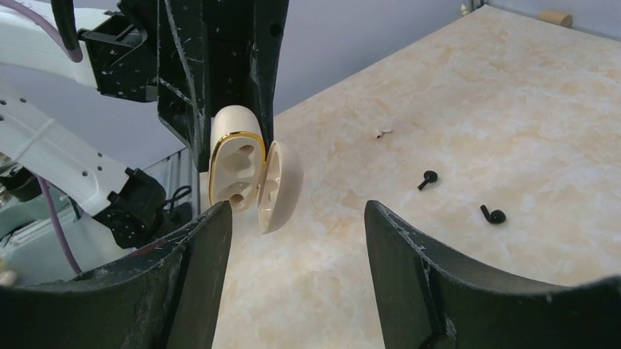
1. In which direction and by how much should the end effector translate sideways to align with the glossy cream oval charging case at pixel 252,177?
2.1 centimeters left
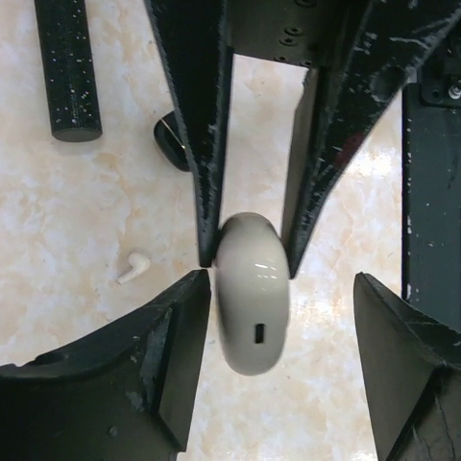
2. In which direction and by how much should the end effector translate sideways to align with the glossy cream oval charging case at pixel 250,256?
0.9 centimeters left
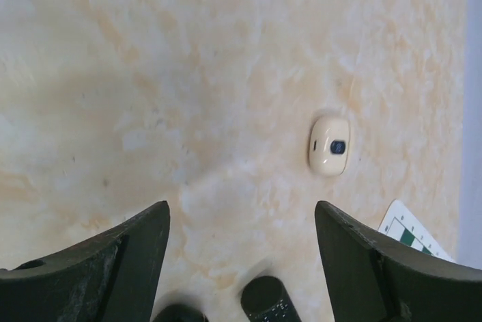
3. In which direction and by how much should the end effector translate sideways to align with the cylinder at pixel 267,303?
1.7 centimeters right
